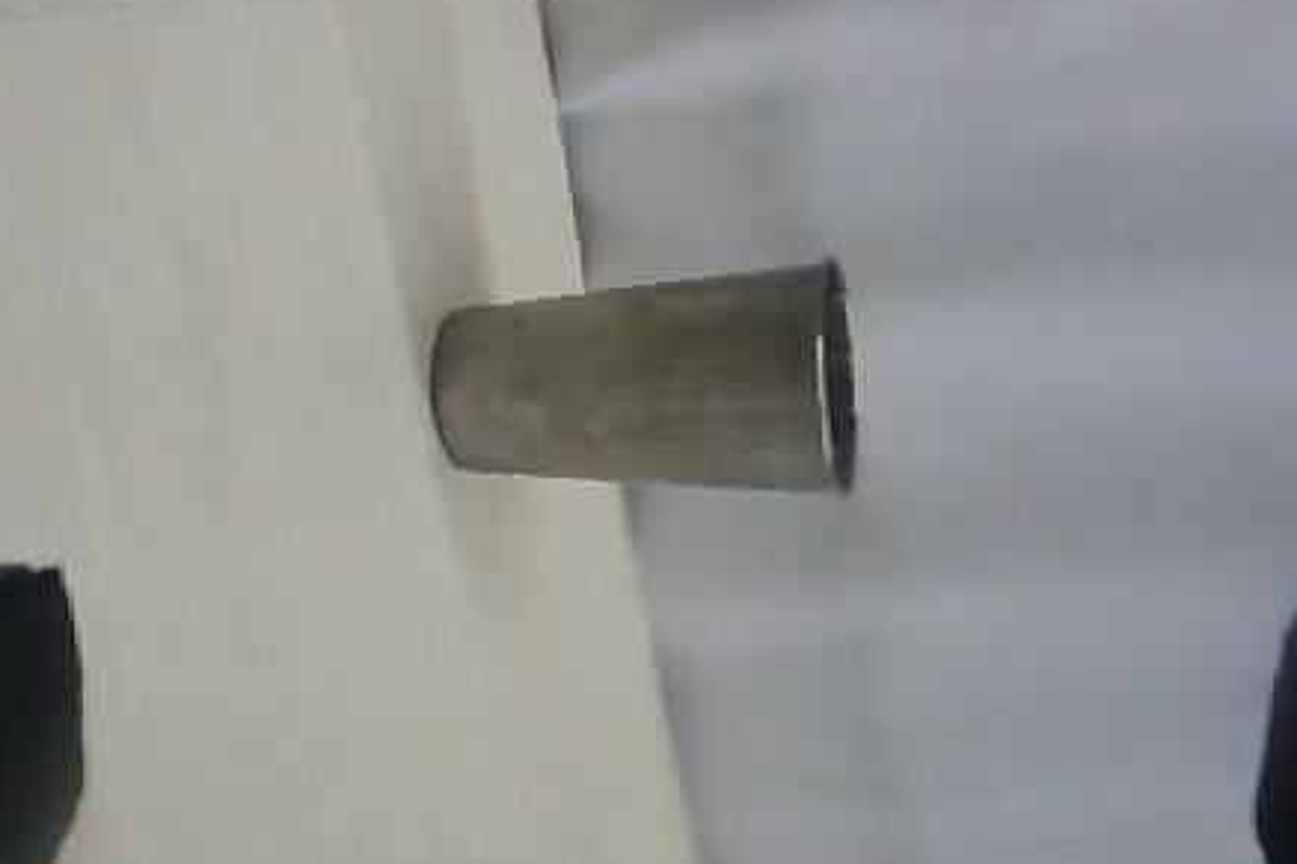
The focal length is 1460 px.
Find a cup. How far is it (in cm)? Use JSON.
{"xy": [648, 381], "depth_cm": 50.6}
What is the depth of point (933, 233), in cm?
67.9
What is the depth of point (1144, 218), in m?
0.655
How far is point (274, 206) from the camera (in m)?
0.428
